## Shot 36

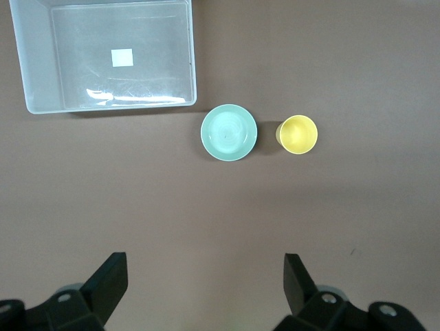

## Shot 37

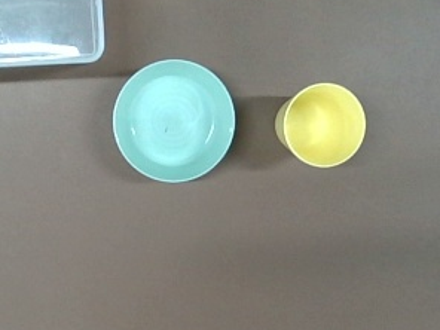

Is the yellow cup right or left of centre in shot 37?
right
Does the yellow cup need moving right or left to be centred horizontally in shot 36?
left
